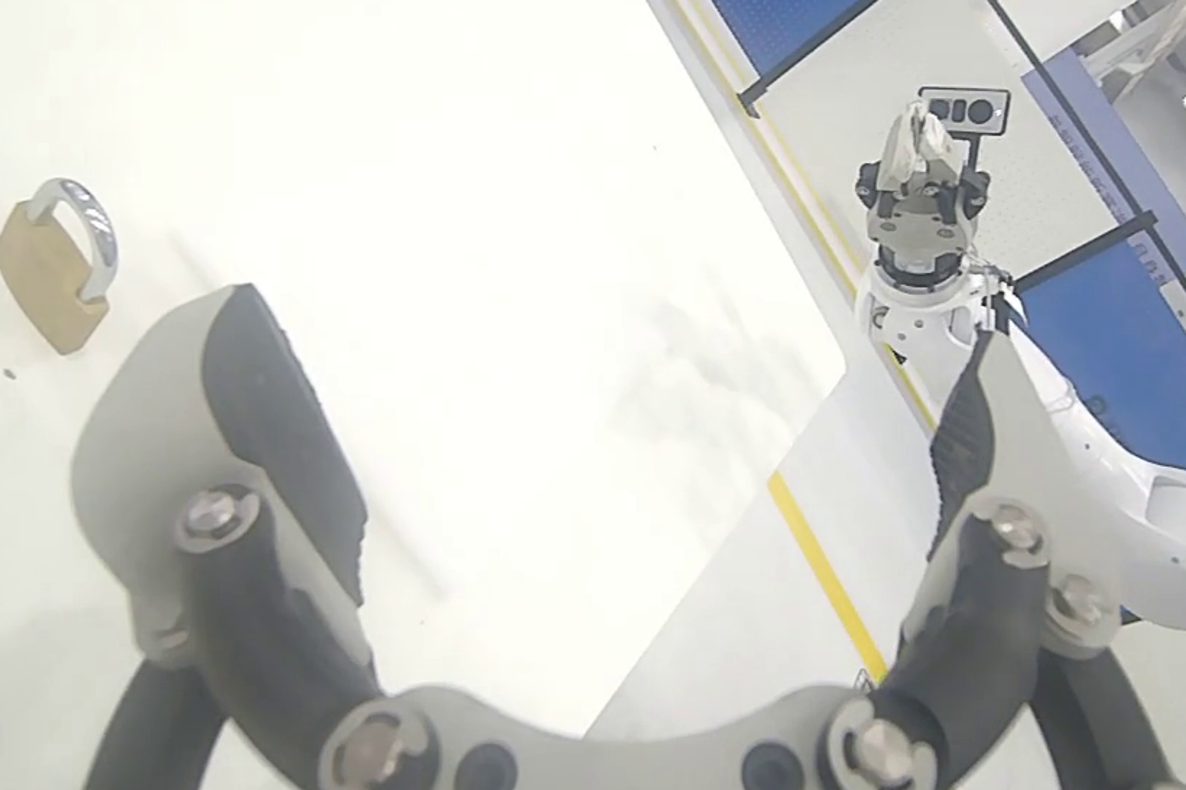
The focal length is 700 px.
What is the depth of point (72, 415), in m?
0.228
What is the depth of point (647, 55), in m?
0.843
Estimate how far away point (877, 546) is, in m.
2.152
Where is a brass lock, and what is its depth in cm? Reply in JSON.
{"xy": [59, 286], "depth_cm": 22.2}
